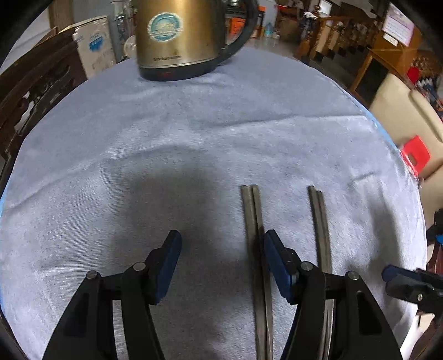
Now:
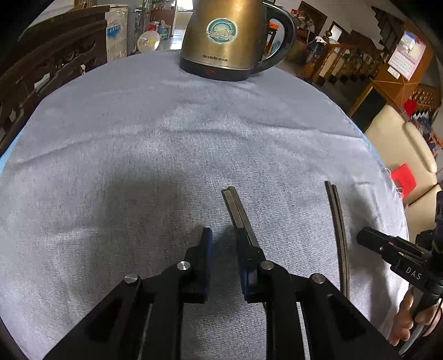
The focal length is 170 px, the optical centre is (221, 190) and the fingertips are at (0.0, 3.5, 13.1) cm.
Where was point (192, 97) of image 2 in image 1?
[144, 110]
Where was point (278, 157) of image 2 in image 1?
[238, 167]
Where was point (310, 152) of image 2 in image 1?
[288, 149]
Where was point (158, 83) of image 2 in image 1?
[116, 101]
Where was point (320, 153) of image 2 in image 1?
[304, 146]
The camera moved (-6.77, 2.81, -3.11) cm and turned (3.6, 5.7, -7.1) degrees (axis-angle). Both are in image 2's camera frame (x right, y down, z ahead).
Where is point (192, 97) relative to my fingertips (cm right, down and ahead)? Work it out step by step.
In image 1: (144, 110)
Lens distortion: too large to triangulate
Depth by eye ≈ 21.8 cm
Right of the camera ≈ -4.1 cm
Down from the camera ≈ -13.4 cm
Offset = (right, down, depth) - fingertips = (-4.1, -13.4, 21.8) - (0.0, 3.5, 13.1) = (-4.1, -16.9, 8.7) cm
Between the fingers? no
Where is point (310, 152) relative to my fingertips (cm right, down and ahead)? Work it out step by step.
In image 1: (288, 149)
Lens distortion: too large to triangulate
Depth by eye ≈ 21.7 cm
Right of the camera ≈ 12.9 cm
Down from the camera ≈ -5.4 cm
Offset = (right, down, depth) - fingertips = (12.9, -5.4, 21.7) - (0.0, 3.5, 13.1) = (12.9, -8.9, 8.6) cm
Between the fingers? no
